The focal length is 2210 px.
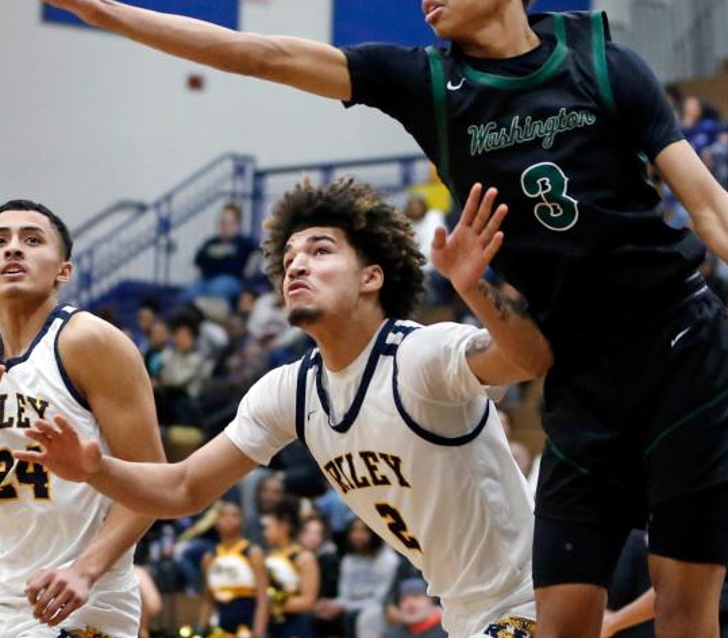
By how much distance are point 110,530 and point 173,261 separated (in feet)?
62.9

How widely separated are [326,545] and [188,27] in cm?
1097

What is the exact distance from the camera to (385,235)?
19.7 feet

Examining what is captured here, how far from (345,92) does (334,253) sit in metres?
0.79

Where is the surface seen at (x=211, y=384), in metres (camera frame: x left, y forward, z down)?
(1.34, 19.40, 0.57)

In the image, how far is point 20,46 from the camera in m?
24.6

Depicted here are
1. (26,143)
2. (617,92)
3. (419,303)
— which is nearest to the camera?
(617,92)

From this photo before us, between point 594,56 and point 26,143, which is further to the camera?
point 26,143

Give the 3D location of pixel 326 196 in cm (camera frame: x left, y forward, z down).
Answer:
(10, 599, -33)

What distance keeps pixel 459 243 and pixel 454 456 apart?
37.3 inches

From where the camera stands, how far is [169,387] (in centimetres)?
1973

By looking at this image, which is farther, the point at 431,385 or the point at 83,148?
the point at 83,148

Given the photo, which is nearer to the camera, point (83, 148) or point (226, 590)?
point (226, 590)

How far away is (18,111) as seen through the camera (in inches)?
970

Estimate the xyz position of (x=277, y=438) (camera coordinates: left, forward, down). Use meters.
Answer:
(0.23, 5.95, 0.32)

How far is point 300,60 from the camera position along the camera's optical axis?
5.14 m

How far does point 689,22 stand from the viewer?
26698 mm

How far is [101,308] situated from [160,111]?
4.05 meters

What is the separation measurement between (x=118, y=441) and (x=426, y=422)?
1.09m

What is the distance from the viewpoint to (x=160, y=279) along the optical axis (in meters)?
24.9

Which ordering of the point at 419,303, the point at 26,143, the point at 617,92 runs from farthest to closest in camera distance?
the point at 26,143
the point at 419,303
the point at 617,92

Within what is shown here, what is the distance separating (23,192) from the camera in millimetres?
24385

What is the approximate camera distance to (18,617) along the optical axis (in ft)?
20.8
